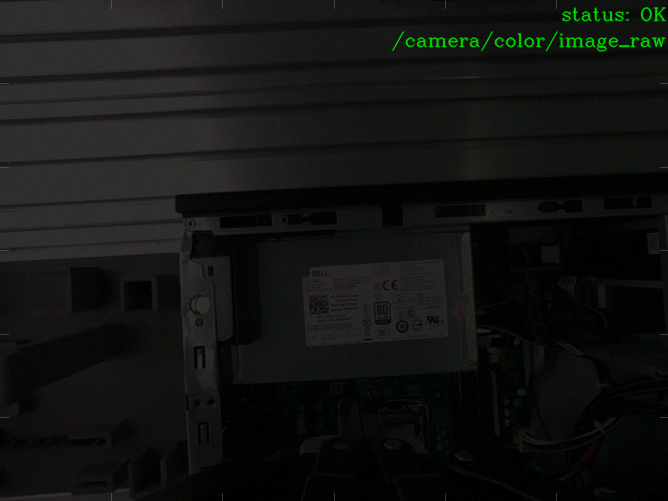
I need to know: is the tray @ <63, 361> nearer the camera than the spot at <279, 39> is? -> yes
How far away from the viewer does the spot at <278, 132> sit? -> 15.1 in
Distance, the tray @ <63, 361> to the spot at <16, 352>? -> 2.1 in
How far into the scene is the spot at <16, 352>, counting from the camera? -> 9.5 in
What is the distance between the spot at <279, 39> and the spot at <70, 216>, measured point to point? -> 10.0 in
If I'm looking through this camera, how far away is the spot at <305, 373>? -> 8.7 in
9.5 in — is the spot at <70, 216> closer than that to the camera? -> no
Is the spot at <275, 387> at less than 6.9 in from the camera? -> no
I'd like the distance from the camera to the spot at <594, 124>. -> 15.3 in
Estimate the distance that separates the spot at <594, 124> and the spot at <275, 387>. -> 15.1 in
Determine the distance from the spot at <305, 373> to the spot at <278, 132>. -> 9.6 in
